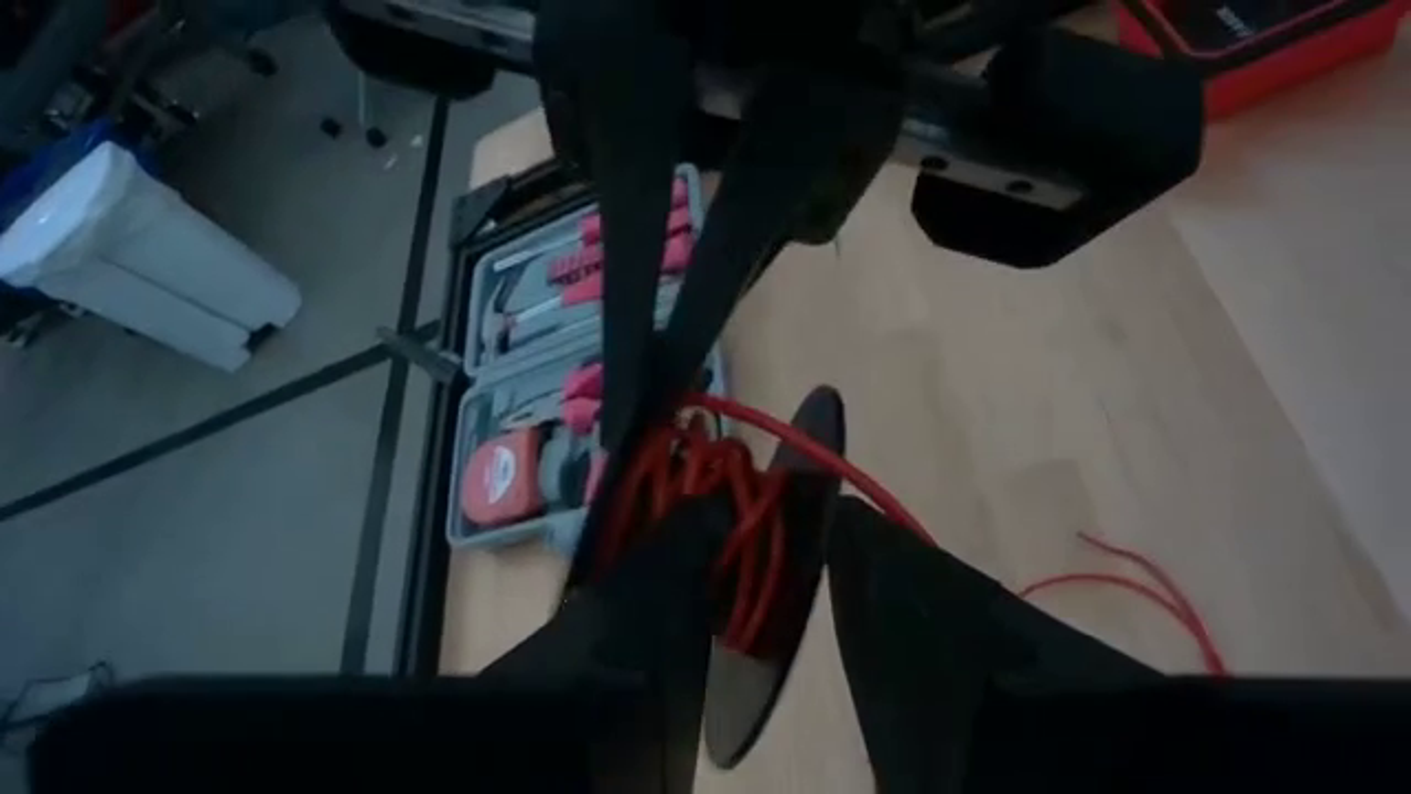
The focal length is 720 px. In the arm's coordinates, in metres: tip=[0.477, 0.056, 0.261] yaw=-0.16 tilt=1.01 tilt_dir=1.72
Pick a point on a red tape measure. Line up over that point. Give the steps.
Red tape measure: at (497, 473)
Where the gripper would land: (784, 535)
Error right in the picture: about -0.269 m
Error up in the picture: about 0.175 m
Picture right, in the arm's axes = (cos(yaw), sin(yaw)) = (cos(-0.16), sin(-0.16)) = (0.987, -0.159)
Picture up, in the arm's axes = (-sin(yaw), cos(yaw)) = (0.159, 0.987)
Move = error right * picture right + error up * picture up = -0.269 * (0.987, -0.159) + 0.175 * (0.159, 0.987) = (-0.238, 0.215) m
New position = tip + move = (0.477, 0.056) + (-0.238, 0.215) = (0.239, 0.271) m
Distance to move = sqrt((-0.238)^2 + 0.215^2) = 0.321 m
Already lined up (within 0.02 m)? 0.321 >= 0.02, so no
